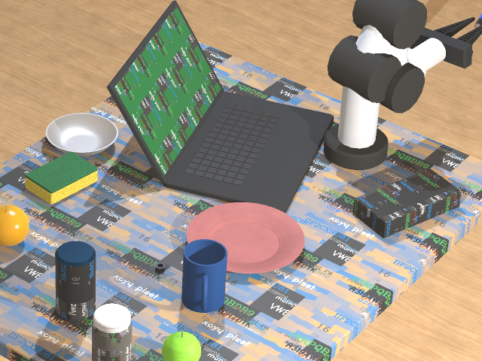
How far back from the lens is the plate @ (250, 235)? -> around 2.85m
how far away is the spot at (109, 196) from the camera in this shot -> around 2.93m
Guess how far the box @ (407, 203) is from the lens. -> around 2.90m
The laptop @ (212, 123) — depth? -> around 3.13m
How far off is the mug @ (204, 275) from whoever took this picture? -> around 2.61m
